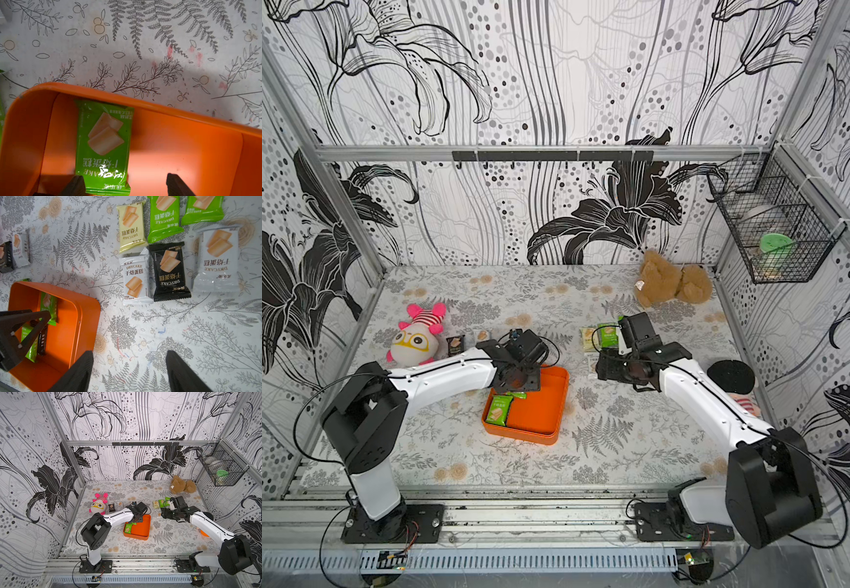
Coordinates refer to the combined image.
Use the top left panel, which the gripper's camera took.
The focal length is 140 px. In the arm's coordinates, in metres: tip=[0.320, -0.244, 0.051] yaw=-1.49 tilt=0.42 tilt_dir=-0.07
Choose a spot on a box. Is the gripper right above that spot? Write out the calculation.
Box: at (192, 148)
Going straight down, the gripper lands at: (120, 165)
Offset right in the picture: about 0.071 m
Offset up in the picture: about 0.004 m
Picture right, in the arm's axes = (cos(yaw), sin(yaw)) = (cos(-1.49), sin(-1.49)) = (0.081, -0.997)
Picture up, in the arm's axes = (-sin(yaw), cos(yaw)) = (0.997, 0.081)
Move = offset right * picture right + offset up * picture up = 0.071 * (0.081, -0.997) + 0.004 * (0.997, 0.081) = (0.010, -0.070) m
Target = tip + move = (0.320, -0.244) + (0.010, -0.070) = (0.330, -0.314) m
Distance to move = sqrt(0.010^2 + (-0.070)^2) = 0.071 m
Lined up (within 0.02 m)? 0.071 >= 0.02, so no
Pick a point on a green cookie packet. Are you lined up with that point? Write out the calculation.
Green cookie packet: at (104, 145)
Going straight down, the gripper lands at: (120, 165)
Offset right in the picture: about -0.013 m
Offset up in the picture: about 0.015 m
Picture right, in the arm's axes = (cos(yaw), sin(yaw)) = (cos(-1.49), sin(-1.49)) = (0.081, -0.997)
Picture up, in the arm's axes = (-sin(yaw), cos(yaw)) = (0.997, 0.081)
Move = offset right * picture right + offset up * picture up = -0.013 * (0.081, -0.997) + 0.015 * (0.997, 0.081) = (0.014, 0.014) m
Target = tip + move = (0.320, -0.244) + (0.014, 0.014) = (0.334, -0.230) m
Distance to move = sqrt(0.014^2 + 0.014^2) = 0.01980 m
Lined up (within 0.02 m)? 0.01980 < 0.02, so yes
